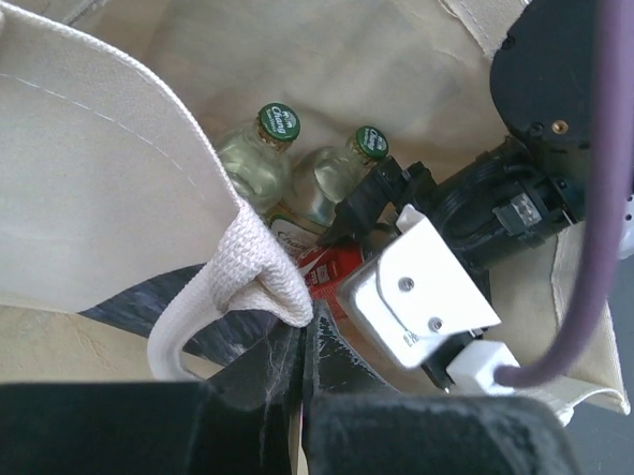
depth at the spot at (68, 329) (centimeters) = 31.9
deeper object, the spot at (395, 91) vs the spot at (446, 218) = spot at (395, 91)
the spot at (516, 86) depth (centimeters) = 14.3
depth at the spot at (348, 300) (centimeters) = 16.4
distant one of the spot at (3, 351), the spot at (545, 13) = spot at (3, 351)
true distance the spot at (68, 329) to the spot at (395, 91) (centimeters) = 29.6
